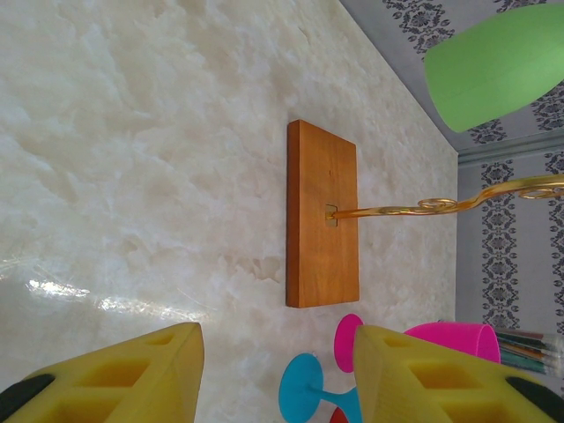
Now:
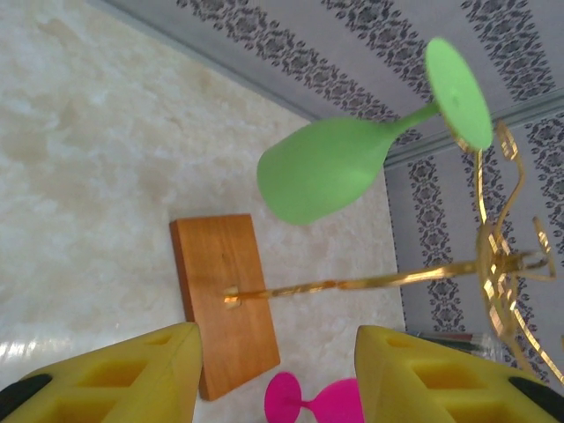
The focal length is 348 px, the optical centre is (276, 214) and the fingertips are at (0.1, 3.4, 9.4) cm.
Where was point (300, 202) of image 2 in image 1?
[476, 88]
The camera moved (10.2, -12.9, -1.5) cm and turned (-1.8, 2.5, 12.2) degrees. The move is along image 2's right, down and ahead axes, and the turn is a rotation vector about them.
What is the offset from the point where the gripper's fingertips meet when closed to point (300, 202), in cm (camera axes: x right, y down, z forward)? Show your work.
Same point in image 1: (476, 88)
Lens distortion: small
Without the rotation = (476, 88) rotated by (1.8, -2.5, -12.2) degrees = (427, 41)
Parallax in y = 41 − 202 = -161 px
Pixels from centre = 41 − 214 = -173 px
Depth = (focal length × move down − pixels from centre × move ahead) ÷ parallax = (348 × (-12.9) − (-173) × (-1.5)) ÷ (-161) = (-4489.2 − 259.5) ÷ (-161) = -4748.7 ÷ (-161) = 29.5 cm
Right of the camera = (x − centre x) × depth ÷ focal length = (300 − 276) × 29.5 ÷ 348 = 2.0 cm
Down from the camera = (y − centre y) × depth ÷ focal length = (202 − 214) × 29.5 ÷ 348 = -1.0 cm
From the fingertips = (right, down, depth) − fingertips = (2.0, -1.0, 29.5) − (0.1, 3.4, 9.4) = (1.9, -4.4, 20.1) cm
Between the fingers? no
